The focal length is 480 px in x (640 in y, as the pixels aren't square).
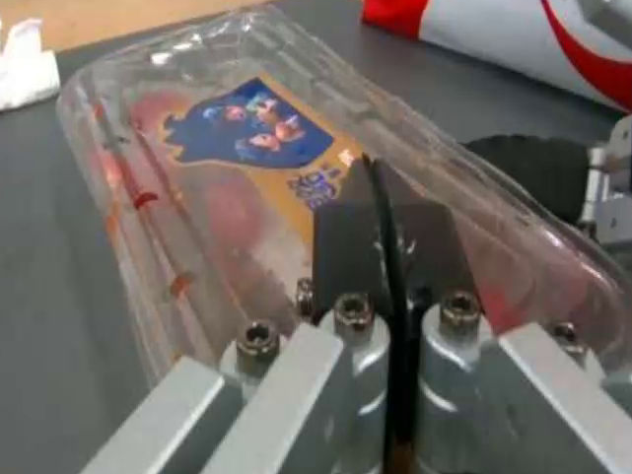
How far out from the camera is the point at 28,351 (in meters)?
0.150

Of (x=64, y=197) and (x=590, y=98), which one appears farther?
(x=590, y=98)

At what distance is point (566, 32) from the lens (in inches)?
9.43

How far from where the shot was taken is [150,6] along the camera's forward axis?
41.0 cm

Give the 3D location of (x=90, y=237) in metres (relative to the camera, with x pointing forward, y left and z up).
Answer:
(0.188, 0.087, 0.000)

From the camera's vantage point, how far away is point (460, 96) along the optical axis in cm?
27.4

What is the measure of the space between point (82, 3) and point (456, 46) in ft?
1.060

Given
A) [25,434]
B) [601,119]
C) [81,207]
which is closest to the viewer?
[25,434]

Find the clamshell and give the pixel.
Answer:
[271,171]

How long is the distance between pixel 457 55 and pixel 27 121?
26.1 cm

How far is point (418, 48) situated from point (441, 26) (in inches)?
1.09

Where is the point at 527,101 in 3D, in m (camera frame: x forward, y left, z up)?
(0.268, -0.122, 0.059)

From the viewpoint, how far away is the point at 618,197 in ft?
0.464

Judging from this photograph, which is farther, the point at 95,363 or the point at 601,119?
the point at 601,119

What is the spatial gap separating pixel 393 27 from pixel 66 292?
0.847 feet

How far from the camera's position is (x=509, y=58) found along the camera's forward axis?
0.277 m

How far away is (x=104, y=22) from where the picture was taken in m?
0.378

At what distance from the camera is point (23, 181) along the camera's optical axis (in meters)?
0.213
